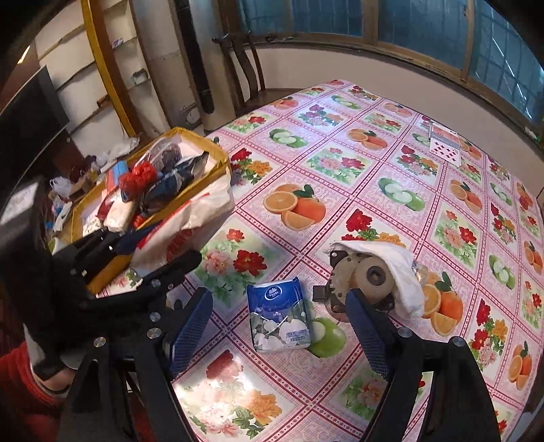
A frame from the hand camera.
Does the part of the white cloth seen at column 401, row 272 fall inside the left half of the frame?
No.
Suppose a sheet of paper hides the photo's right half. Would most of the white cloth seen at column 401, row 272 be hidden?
Yes.
